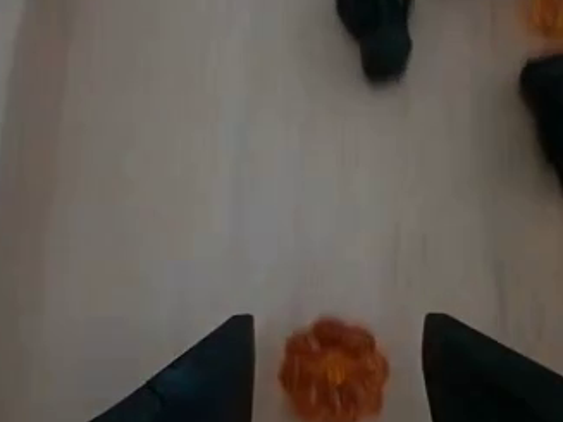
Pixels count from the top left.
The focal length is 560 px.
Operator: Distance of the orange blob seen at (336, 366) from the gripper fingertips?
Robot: About 1.0 cm
